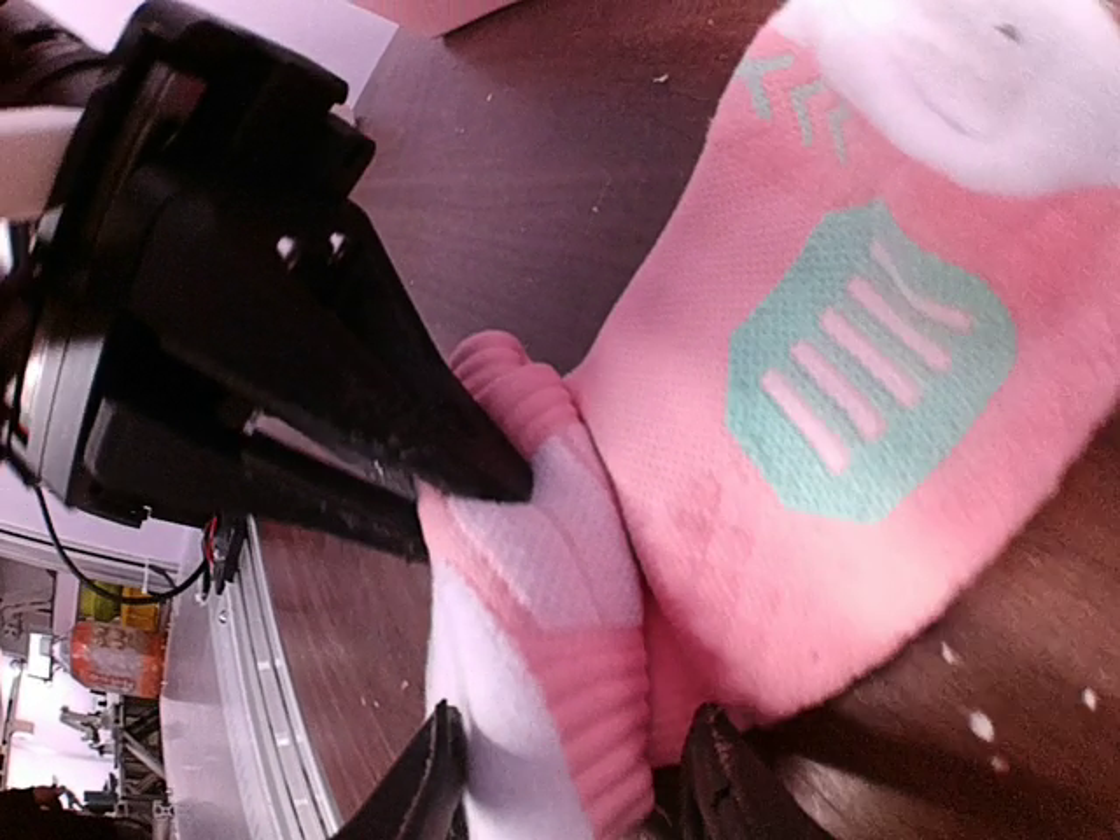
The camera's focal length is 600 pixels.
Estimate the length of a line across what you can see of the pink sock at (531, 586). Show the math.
Real size ≈ 3.5 cm
Edges: (434, 590), (639, 582)
Size in the image = sqrt((639 - 434)^2 + (590 - 582)^2) = 205 px
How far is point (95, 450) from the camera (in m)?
0.080
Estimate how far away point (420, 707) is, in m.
0.163
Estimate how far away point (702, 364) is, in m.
0.105
